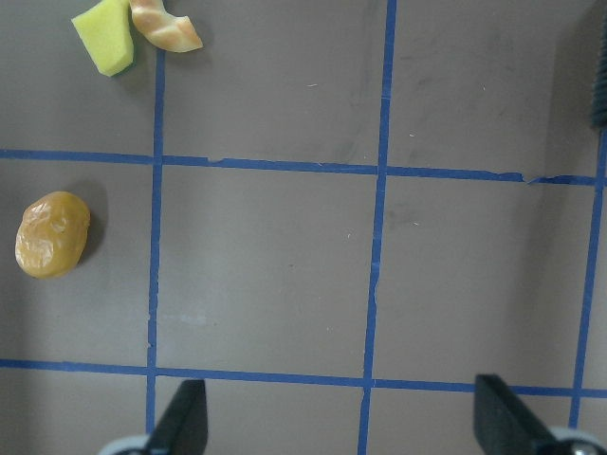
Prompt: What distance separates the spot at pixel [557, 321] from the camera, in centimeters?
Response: 48.9 centimeters

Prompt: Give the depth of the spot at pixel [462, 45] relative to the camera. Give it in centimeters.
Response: 46.5 centimeters

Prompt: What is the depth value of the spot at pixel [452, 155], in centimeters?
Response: 47.5 centimeters

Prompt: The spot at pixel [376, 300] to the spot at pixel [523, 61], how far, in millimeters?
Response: 299 millimeters

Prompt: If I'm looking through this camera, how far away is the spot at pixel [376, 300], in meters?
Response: 0.489 meters

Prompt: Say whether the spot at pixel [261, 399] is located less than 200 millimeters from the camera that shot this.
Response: No

